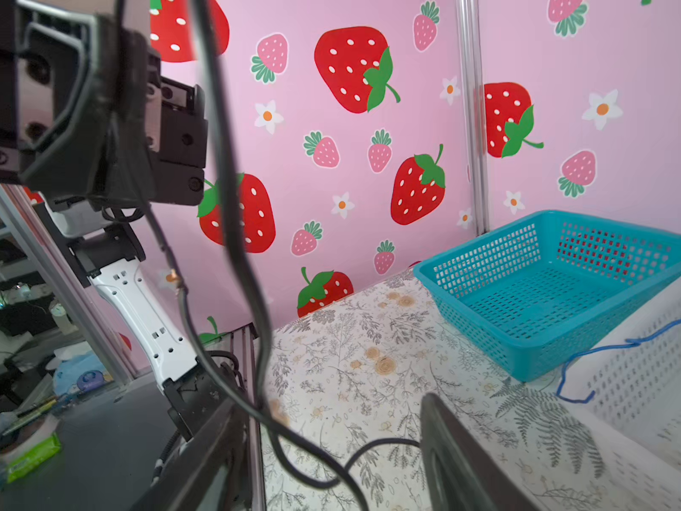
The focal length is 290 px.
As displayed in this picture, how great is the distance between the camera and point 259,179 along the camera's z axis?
0.647 m

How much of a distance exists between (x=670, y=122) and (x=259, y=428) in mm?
792

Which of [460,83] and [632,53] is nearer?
[632,53]

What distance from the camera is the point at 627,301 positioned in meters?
0.375

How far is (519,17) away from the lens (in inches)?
23.51

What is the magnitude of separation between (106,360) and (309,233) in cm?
53.5

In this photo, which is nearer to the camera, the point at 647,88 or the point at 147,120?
the point at 147,120

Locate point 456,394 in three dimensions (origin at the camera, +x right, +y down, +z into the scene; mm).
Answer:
(173, 194, 439)

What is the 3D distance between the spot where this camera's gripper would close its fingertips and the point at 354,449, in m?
0.372

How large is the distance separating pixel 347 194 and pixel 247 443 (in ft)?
1.732

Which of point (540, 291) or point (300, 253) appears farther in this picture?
point (300, 253)

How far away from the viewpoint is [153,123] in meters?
0.135

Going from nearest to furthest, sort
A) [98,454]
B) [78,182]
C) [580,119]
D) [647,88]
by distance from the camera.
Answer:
[78,182] < [647,88] < [98,454] < [580,119]

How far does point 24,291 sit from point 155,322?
888 millimetres

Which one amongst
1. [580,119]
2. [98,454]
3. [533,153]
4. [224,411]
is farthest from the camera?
[533,153]

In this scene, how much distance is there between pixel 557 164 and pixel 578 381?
50.6 centimetres

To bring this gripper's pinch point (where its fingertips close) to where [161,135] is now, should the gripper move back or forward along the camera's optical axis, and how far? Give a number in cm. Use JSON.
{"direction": "forward", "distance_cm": 5.2}

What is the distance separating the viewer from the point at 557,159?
24.74 inches

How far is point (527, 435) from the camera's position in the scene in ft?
1.206

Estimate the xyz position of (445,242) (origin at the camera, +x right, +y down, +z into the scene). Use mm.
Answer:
(317, -38, 877)

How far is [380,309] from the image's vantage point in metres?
0.662

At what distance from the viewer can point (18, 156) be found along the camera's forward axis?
4.34 inches

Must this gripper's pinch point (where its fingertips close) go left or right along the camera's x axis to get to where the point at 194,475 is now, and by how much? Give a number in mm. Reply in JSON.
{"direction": "left", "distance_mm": 29}

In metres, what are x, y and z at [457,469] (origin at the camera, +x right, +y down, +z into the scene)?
(0.028, 0.049, 0.072)

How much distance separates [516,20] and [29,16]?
0.800m

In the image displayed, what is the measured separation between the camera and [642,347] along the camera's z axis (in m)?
0.342

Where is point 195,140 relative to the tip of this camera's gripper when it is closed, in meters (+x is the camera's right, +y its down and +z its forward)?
(-0.079, -0.109, 0.063)
